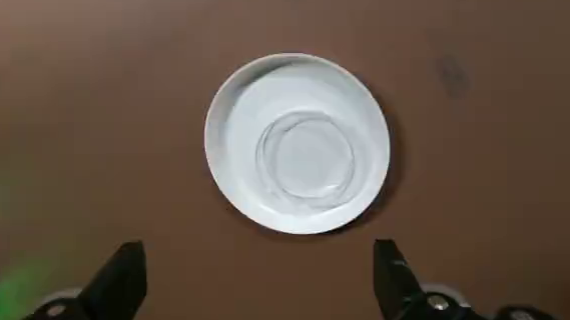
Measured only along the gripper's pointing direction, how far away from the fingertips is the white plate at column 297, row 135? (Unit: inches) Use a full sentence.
Projected onto the approach axis, the distance from the fingertips to the white plate at column 297, row 135 comes to 9.4 inches.
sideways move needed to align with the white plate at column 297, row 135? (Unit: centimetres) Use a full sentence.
The side offset from the fingertips to the white plate at column 297, row 135 works out to 2.1 centimetres to the right.
